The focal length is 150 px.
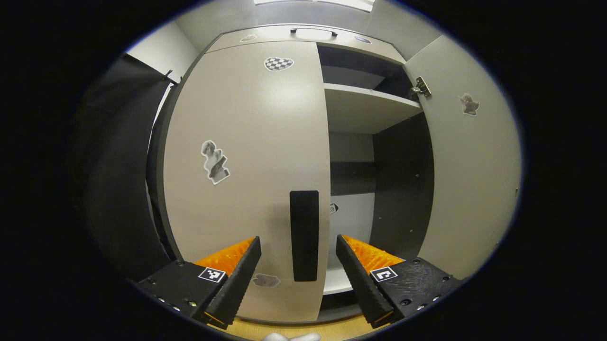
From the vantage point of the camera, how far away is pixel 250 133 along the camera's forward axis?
197 mm

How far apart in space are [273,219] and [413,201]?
1.175 feet

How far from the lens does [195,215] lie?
18.1cm

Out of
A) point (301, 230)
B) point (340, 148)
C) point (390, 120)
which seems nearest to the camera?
point (301, 230)

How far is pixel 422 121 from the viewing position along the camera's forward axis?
0.27m

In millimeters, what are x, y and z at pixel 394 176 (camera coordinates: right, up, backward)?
(291, -15, -412)

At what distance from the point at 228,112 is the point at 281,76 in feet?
0.37

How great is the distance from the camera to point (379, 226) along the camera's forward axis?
0.47 m

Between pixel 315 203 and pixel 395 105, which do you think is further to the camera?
pixel 395 105

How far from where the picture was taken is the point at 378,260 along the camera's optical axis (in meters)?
0.08

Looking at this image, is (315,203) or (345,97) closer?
(315,203)

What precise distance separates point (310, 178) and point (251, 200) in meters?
0.09

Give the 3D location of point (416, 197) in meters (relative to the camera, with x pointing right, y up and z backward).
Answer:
(0.299, -0.074, -0.309)

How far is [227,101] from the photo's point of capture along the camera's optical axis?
0.19 metres

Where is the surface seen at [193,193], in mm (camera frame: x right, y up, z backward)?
(-159, -36, -182)

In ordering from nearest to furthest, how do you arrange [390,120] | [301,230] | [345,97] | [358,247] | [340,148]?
[358,247], [301,230], [345,97], [390,120], [340,148]

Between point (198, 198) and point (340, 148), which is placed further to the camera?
point (340, 148)

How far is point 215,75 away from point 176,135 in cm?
14.3

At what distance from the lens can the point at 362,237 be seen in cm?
53.0

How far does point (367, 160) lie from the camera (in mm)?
545

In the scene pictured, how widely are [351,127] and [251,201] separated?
0.42 m

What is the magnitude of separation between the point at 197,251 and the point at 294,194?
20.6cm

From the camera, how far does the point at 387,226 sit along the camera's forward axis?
42.8cm
